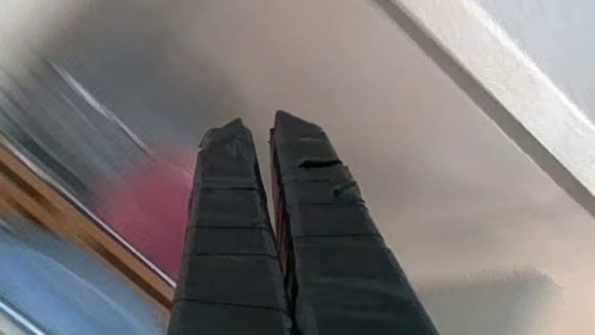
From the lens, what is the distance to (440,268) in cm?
69.8

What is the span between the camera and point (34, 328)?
21.36 inches

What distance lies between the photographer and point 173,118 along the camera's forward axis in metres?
0.724

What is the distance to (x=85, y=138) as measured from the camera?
0.611 m
